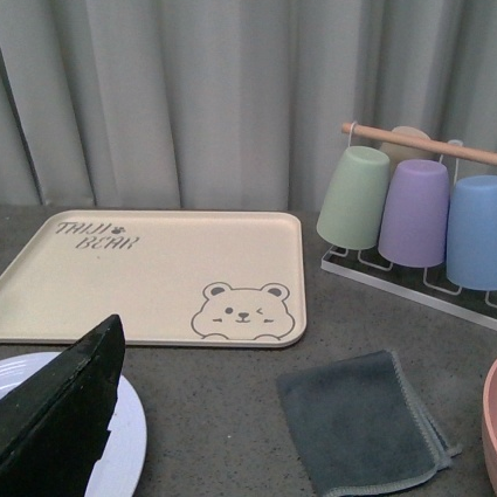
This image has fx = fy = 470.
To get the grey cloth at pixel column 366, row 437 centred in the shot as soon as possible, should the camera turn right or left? right
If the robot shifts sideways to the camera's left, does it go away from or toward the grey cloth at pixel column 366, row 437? away from
